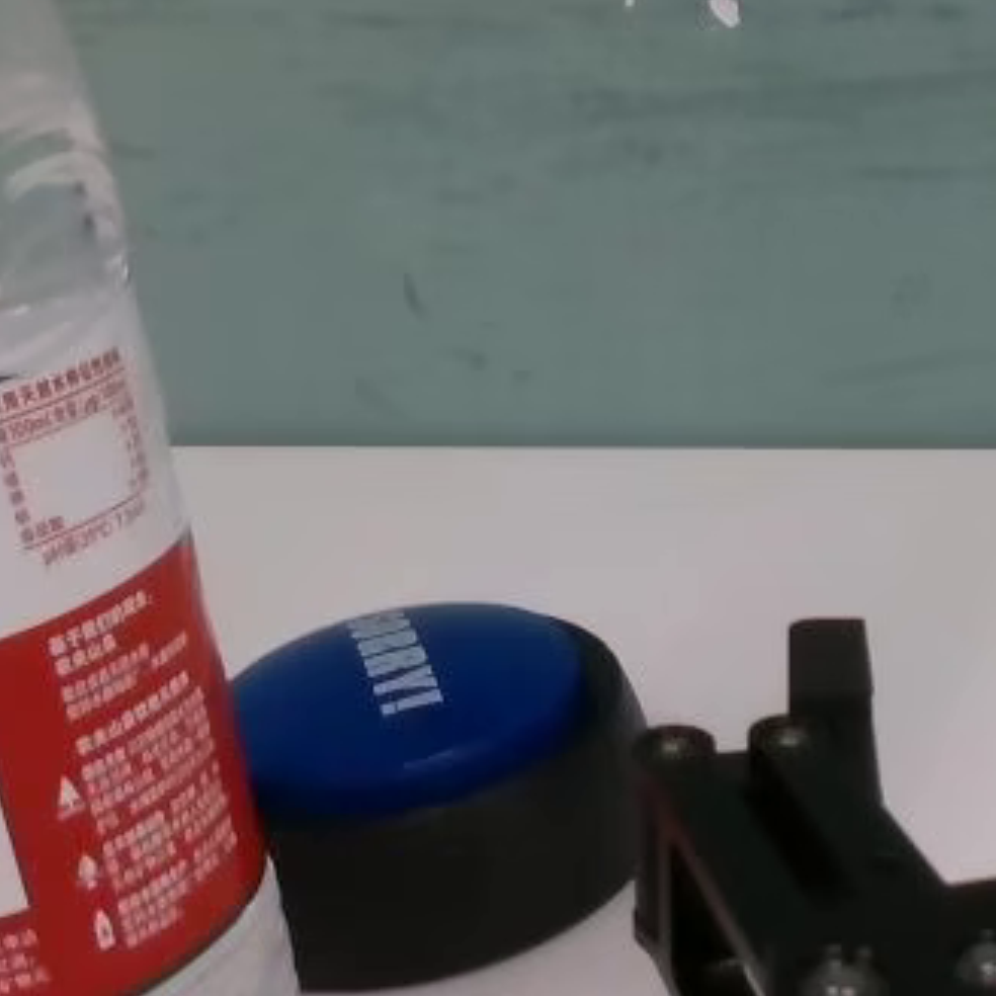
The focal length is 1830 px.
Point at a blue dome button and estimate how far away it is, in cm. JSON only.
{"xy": [417, 757], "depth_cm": 29.9}
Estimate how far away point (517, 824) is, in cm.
30.3
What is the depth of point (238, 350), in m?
0.57
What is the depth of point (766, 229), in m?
0.51
